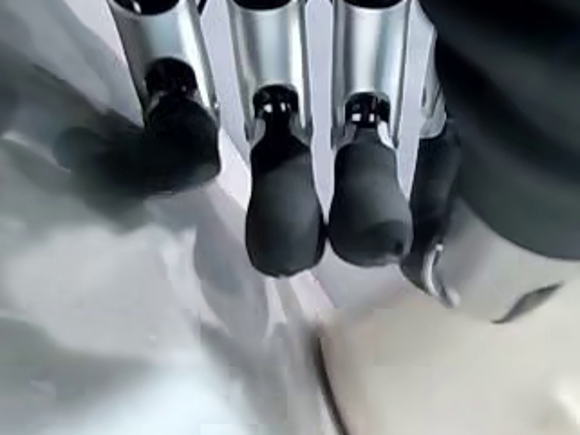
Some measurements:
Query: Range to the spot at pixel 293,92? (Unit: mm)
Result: 139
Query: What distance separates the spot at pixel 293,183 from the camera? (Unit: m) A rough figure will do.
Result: 0.13
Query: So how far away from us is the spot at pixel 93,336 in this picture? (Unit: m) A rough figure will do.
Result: 0.09
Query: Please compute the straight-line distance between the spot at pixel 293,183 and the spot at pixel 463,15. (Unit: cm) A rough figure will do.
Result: 7
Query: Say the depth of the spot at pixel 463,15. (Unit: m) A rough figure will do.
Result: 0.07
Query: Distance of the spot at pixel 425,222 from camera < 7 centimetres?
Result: no
